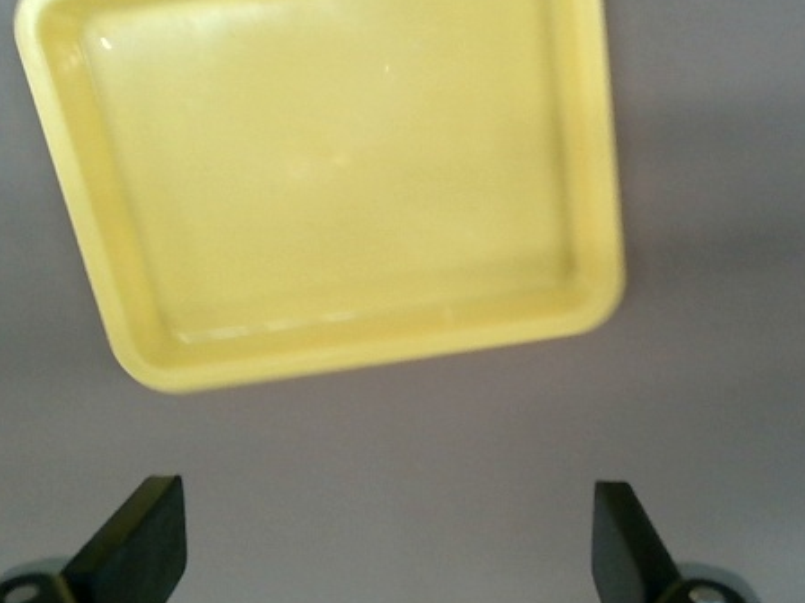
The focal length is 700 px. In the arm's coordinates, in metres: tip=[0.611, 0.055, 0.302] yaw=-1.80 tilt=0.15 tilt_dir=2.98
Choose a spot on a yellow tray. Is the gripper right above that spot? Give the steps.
Yellow tray: pixel (331, 139)
Going straight down, the gripper lands at: (414, 212)
Error right in the picture ≈ -0.052 m
Error up in the picture ≈ 0.050 m
Picture right, in the arm's axes = (cos(yaw), sin(yaw)) = (cos(-1.80), sin(-1.80)) = (-0.227, -0.974)
Picture up, in the arm's axes = (-sin(yaw), cos(yaw)) = (0.974, -0.227)
Move = error right × picture right + error up × picture up = -0.052 × (-0.227, -0.974) + 0.050 × (0.974, -0.227) = (0.061, 0.039) m
Target = tip + move = (0.611, 0.055) + (0.061, 0.039) = (0.672, 0.094) m
Length of the move = √(0.061² + 0.039²) = 0.072 m
Lined up (within 0.02 m)? 0.072 ≥ 0.02, so no
